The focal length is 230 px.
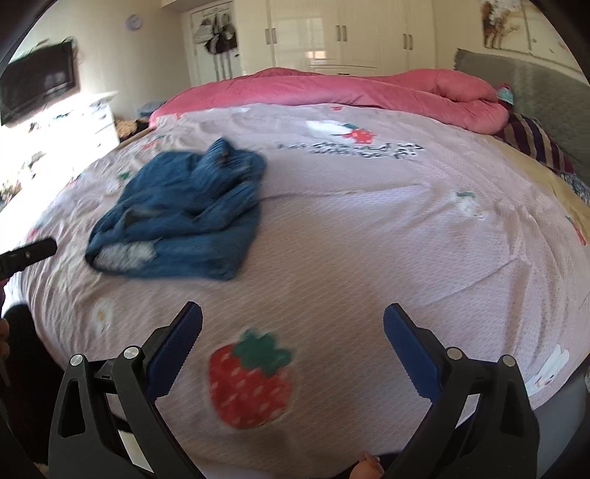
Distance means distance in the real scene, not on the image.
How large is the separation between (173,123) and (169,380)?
0.90 metres

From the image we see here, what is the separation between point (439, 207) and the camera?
199mm

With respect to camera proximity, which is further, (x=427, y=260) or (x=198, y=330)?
(x=427, y=260)

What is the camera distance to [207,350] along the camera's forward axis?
125 mm

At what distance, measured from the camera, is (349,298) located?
14.1cm

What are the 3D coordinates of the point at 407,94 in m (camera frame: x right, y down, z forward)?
(0.389, -0.505, 0.575)

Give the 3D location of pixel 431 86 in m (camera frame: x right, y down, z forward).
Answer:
(0.632, -0.712, 0.696)

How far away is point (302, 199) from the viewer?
233mm

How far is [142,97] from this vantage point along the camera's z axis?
5.585 ft

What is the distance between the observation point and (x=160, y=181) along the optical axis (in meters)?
0.22

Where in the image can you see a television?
(37, 84)

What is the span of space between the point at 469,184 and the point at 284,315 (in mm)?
299

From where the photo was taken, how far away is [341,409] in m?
0.10

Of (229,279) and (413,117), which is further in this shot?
(413,117)

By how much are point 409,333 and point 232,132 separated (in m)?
0.53

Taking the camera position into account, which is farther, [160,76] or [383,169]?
[160,76]

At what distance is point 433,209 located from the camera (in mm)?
197

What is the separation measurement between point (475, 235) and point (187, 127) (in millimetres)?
747

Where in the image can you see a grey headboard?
(524, 81)

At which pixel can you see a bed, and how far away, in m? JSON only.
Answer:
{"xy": [369, 239], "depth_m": 0.178}

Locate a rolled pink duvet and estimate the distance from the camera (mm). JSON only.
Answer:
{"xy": [369, 88], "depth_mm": 582}

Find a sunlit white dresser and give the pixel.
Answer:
(100, 117)
